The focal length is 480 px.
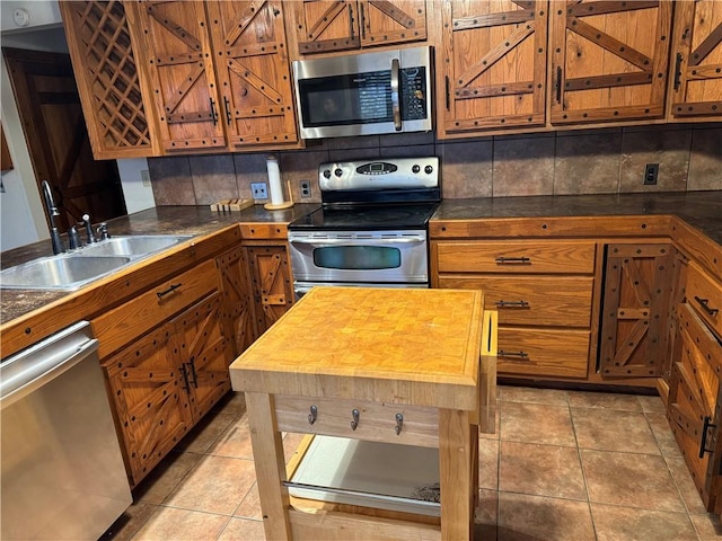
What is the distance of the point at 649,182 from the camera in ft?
8.46

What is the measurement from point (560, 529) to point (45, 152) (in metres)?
4.21

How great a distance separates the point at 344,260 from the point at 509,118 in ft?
3.58

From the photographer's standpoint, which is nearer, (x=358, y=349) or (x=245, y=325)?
(x=358, y=349)

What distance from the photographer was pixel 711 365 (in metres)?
1.60

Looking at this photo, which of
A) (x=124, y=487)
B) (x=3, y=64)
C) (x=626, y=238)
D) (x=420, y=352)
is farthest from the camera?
(x=3, y=64)

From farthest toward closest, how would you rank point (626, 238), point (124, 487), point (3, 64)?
point (3, 64), point (626, 238), point (124, 487)

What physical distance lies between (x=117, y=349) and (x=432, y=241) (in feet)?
4.77

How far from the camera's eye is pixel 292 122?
2631mm

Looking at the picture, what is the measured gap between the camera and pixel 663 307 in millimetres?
2189

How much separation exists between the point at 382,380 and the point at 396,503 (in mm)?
424

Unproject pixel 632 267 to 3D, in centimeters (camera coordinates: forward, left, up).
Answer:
(218, -123, 1)

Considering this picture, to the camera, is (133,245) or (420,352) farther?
(133,245)

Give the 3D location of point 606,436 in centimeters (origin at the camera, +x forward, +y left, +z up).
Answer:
(212, -108, -74)

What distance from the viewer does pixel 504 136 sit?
2.69m

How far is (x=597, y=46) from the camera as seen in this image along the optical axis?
2.21 meters

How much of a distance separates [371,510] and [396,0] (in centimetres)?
225

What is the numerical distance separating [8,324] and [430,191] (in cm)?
210

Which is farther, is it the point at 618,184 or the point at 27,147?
the point at 27,147

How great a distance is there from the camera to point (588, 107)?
229 centimetres

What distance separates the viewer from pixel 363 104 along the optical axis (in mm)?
2516

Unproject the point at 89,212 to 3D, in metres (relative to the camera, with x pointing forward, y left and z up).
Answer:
(4.29, 2.43, 0.52)

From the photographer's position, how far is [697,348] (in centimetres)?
173
